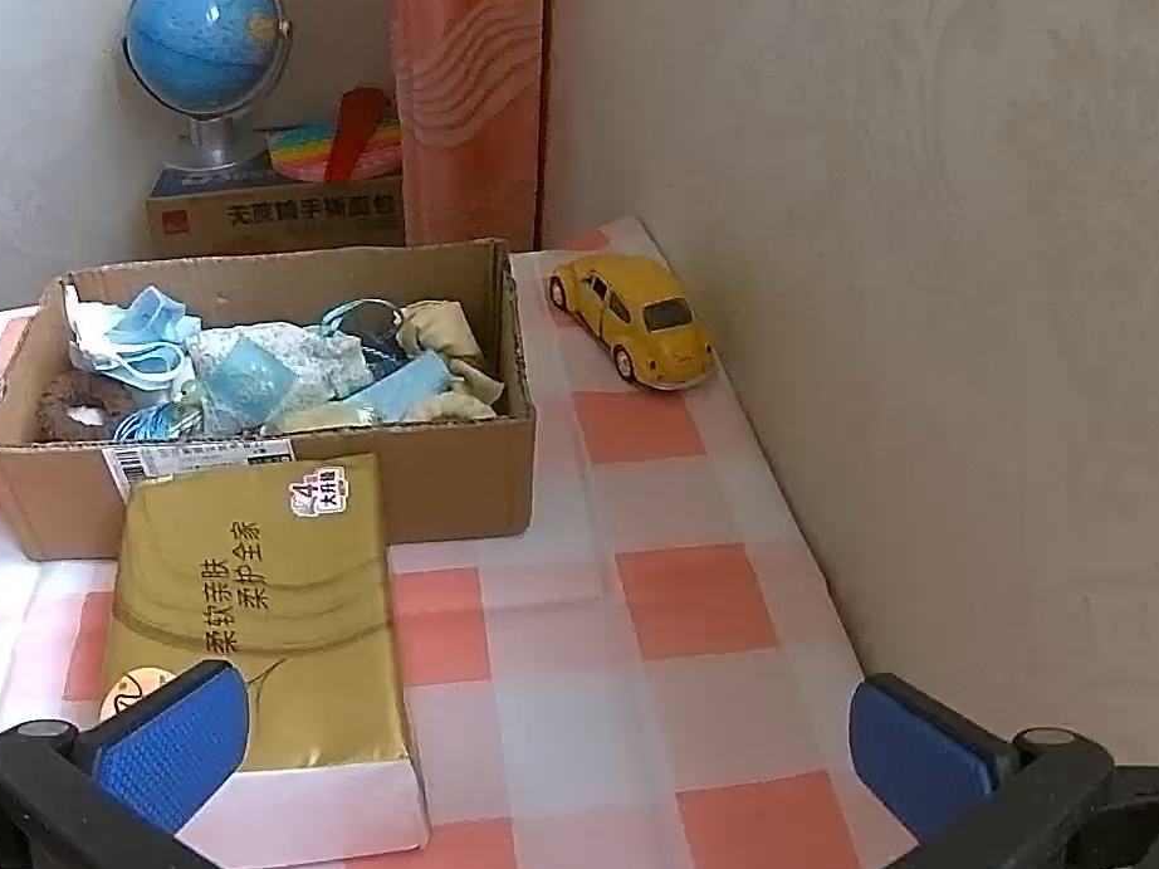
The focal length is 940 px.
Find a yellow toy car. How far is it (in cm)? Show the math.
Location: (630, 302)
Opposite edges: (604, 347), (675, 281)
Apparent size = sqrt((675 - 604)^2 + (347 - 281)^2) = 97 px
Actual size ≈ 5.0 cm
Distance from the camera = focal length * actual size / apparent size = 940 * 5.0 / 97 = 48.5 cm
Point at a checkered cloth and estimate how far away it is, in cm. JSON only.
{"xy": [630, 683], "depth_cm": 33.3}
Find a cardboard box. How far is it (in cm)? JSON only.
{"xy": [448, 478], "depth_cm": 35.7}
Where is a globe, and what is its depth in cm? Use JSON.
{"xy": [204, 30], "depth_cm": 95.8}
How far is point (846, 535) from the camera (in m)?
0.361
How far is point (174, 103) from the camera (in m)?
1.038
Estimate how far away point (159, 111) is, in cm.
118.2
